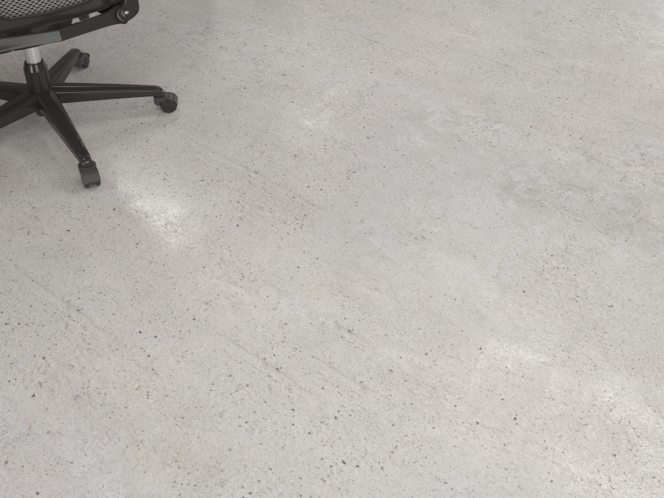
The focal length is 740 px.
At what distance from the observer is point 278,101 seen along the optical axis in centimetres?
248

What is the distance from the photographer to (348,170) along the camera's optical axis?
2.20 meters

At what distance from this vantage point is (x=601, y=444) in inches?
60.5

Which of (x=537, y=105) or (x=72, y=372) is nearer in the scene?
(x=72, y=372)

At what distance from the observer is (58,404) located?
1.52 meters

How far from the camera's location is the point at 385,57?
109 inches

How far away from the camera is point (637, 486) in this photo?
1.47 metres

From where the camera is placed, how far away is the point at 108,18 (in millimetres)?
1920

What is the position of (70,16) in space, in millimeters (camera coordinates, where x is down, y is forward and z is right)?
(-601, 1856, -673)

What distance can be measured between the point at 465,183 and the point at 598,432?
0.87 metres

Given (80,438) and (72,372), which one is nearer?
(80,438)

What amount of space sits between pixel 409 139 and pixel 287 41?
0.78 metres

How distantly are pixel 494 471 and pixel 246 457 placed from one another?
49 cm

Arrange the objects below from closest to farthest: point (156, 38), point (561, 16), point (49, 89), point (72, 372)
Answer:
point (72, 372) < point (49, 89) < point (156, 38) < point (561, 16)

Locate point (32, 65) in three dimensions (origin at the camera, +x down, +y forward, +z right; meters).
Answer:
(-0.55, 2.14, -0.89)

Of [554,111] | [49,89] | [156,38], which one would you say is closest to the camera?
[49,89]

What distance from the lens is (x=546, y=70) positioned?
274 centimetres

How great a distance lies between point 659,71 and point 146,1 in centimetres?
206

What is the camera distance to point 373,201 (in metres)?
2.10

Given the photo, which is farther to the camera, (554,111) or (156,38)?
(156,38)

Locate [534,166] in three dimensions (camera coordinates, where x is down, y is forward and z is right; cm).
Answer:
(-25, 227, 62)

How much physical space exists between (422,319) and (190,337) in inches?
21.6

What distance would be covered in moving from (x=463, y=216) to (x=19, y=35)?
4.14ft
